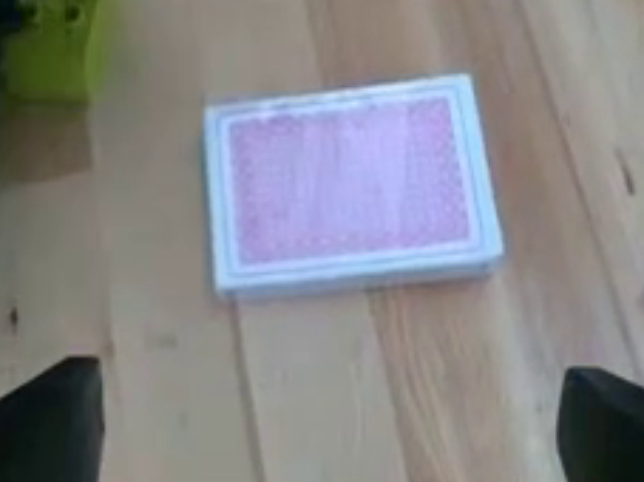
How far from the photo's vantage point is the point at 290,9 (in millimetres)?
349

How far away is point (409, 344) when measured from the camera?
1.000 ft

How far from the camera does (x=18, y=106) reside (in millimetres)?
340

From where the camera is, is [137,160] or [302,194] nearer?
[302,194]

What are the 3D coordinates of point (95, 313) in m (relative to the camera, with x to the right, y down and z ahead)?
(-0.078, 0.025, 0.311)

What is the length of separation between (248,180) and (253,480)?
0.319ft

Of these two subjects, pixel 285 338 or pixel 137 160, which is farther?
pixel 137 160

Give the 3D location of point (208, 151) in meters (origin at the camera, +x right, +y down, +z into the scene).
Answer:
(-0.039, -0.030, 0.310)

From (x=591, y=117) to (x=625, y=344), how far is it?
0.081m

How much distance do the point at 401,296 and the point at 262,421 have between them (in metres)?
0.062

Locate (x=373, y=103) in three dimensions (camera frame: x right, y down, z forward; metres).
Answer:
(0.016, -0.046, 0.313)

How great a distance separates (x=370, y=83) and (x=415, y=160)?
46 mm

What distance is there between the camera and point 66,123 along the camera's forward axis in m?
0.336

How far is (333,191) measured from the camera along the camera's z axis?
30.4 centimetres

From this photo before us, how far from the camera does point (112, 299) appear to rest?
12.32 inches

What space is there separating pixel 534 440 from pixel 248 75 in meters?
0.162

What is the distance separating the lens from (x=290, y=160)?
1.009ft

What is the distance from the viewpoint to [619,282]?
31.0cm

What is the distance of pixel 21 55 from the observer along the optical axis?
32.7 centimetres

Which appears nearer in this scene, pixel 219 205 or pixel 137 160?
pixel 219 205
